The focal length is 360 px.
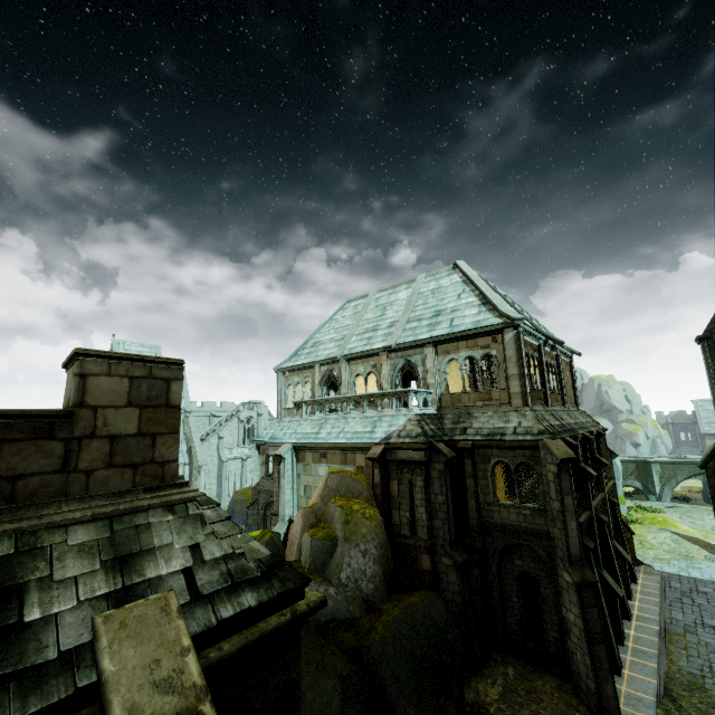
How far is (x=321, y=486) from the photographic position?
54.4 feet

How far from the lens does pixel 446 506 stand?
1554 centimetres

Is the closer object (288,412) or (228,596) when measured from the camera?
(228,596)

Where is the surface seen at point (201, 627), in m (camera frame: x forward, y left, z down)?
(4.15, 1.81, 3.13)

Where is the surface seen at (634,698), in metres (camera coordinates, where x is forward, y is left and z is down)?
(12.81, -9.91, 12.23)

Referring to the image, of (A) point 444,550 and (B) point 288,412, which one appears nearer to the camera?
(A) point 444,550

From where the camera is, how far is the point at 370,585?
43.0 ft

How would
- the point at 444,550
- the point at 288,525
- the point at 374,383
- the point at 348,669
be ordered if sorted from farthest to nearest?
1. the point at 374,383
2. the point at 288,525
3. the point at 444,550
4. the point at 348,669

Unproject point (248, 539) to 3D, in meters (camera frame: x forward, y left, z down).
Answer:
(5.36, 1.63, 2.72)

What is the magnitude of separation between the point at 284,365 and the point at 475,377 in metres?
16.6

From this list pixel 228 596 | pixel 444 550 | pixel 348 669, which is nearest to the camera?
pixel 228 596

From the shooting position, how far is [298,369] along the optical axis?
27297 mm

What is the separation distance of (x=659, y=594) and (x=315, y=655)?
801 inches

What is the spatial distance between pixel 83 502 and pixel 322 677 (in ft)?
36.3

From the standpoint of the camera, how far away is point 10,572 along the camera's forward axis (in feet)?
11.9

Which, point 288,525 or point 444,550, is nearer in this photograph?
point 444,550

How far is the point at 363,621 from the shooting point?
40.7 ft

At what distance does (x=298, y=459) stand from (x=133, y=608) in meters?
17.8

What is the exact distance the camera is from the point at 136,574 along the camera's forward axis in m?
4.23

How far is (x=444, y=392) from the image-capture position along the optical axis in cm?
1930

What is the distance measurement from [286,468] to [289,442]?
148cm

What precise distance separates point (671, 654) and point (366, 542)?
1475cm

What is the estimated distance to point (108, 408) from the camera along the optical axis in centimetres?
485
